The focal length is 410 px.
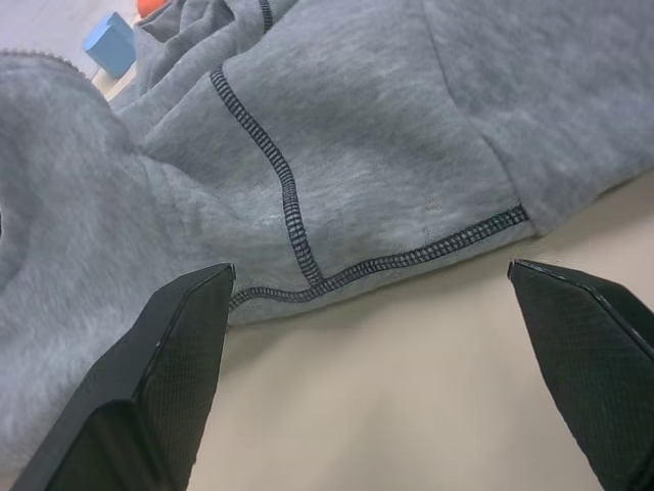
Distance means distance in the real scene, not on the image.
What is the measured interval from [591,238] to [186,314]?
12.6cm

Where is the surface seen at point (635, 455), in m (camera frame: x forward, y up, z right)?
(0.061, -0.032, 0.047)

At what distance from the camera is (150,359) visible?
0.196 ft

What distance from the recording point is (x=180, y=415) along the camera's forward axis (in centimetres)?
6.6

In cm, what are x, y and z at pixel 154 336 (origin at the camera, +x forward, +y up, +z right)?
(6.4, -1.4, -2.7)

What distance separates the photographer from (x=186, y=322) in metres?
0.070

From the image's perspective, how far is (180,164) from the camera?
6.76 inches

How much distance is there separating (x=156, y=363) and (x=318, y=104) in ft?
0.367

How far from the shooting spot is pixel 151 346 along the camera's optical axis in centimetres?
6.2

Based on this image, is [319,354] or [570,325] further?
[319,354]

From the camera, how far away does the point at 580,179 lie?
0.403 ft

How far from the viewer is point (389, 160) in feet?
0.461

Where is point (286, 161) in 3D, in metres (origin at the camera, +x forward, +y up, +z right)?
(0.159, 0.034, -0.016)

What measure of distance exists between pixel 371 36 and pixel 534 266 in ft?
0.311

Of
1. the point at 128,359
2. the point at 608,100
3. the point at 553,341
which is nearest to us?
the point at 128,359

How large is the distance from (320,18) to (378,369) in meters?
0.131

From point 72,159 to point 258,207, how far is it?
3.03 inches

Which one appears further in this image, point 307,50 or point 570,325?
point 307,50

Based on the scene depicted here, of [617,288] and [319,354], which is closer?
[617,288]

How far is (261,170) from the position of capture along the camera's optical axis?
0.537 feet

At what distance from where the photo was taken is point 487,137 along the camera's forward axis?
127mm

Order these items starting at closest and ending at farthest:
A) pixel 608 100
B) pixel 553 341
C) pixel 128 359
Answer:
pixel 128 359
pixel 553 341
pixel 608 100

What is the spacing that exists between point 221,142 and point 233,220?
0.117 feet
